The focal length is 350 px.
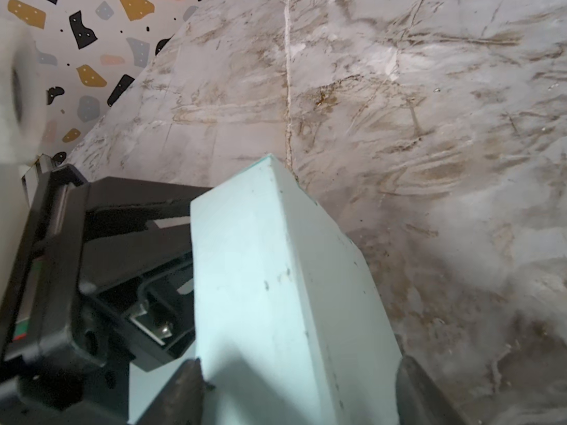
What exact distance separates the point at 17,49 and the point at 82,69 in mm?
512

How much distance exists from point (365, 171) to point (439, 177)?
0.048 m

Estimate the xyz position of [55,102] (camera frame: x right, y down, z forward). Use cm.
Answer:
(-33.6, -15.4, 51.9)

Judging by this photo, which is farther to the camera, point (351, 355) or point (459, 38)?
point (459, 38)

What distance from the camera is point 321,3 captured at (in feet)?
1.110

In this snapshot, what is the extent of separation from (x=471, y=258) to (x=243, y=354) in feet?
0.432

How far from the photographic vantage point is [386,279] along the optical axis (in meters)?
0.194

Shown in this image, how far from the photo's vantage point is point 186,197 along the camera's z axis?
0.153 meters

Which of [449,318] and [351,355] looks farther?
[449,318]

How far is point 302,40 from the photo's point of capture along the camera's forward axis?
0.329 meters

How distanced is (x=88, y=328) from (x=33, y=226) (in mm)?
53

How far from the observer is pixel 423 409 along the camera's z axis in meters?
0.076

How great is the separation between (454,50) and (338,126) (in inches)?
3.72

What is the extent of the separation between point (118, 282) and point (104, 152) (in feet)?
1.220

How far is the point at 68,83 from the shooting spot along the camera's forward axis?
515mm

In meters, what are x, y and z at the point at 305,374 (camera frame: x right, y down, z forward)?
(0.006, 0.036, 0.088)

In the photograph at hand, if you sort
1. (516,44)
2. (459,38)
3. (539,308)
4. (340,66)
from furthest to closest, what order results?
(340,66)
(459,38)
(516,44)
(539,308)

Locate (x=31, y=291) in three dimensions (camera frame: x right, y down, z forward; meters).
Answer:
(-0.085, 0.024, 0.125)

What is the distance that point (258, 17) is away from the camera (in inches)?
15.38

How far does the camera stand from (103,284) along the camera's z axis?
12.1 centimetres

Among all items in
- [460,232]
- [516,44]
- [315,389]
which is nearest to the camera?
[315,389]

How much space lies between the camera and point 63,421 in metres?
0.122

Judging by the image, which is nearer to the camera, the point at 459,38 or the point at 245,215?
the point at 245,215
